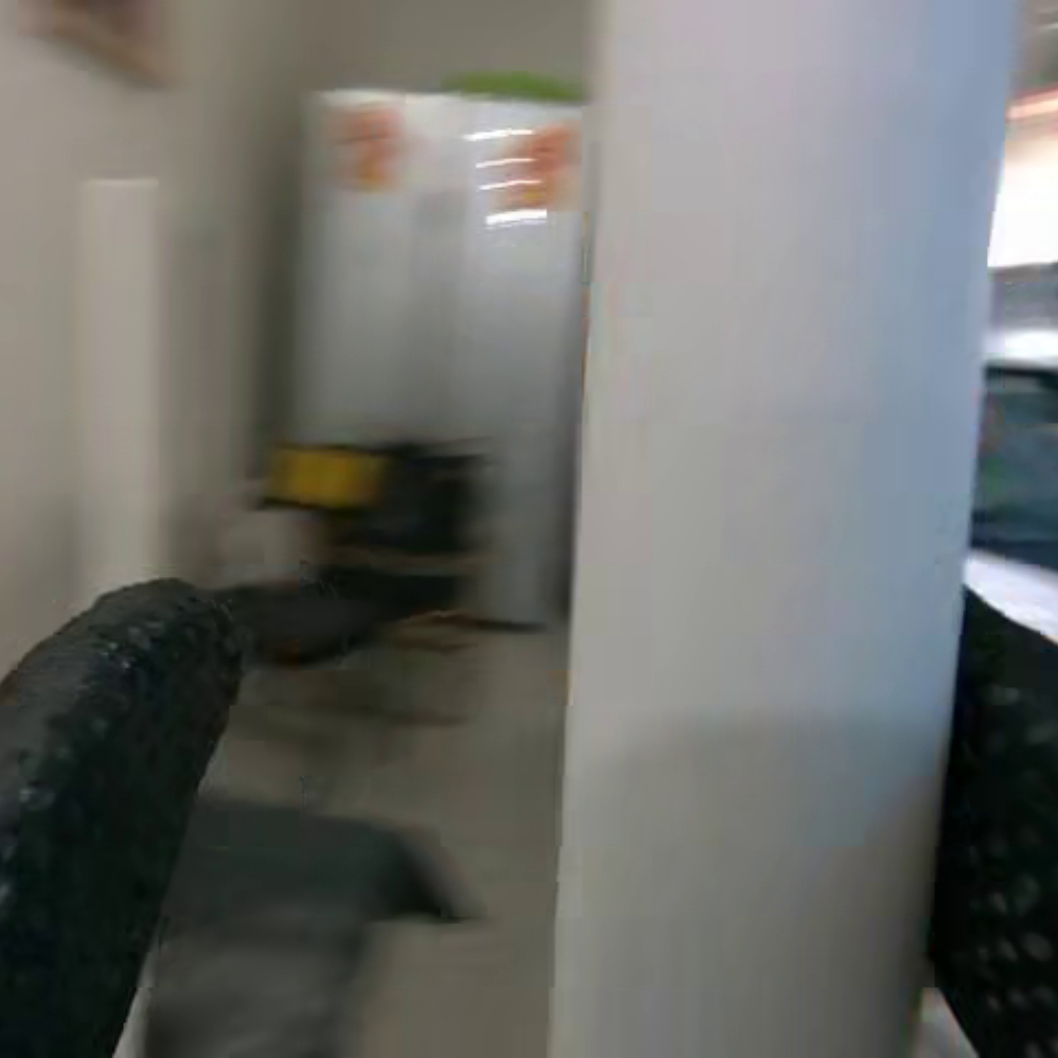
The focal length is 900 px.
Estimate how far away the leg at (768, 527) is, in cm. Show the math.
Actual size ≈ 3.0 cm
Edge pixels: (578, 519), (965, 537)
Apparent size = √((965 − 578)² + (537 − 519)²) = 387 px
Depth = focal length × actual size ÷ apparent size = 900 × 3.0 ÷ 387 = 7.0 cm
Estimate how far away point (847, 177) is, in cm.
6.2
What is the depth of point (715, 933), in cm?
7.2
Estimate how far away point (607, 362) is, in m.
0.071
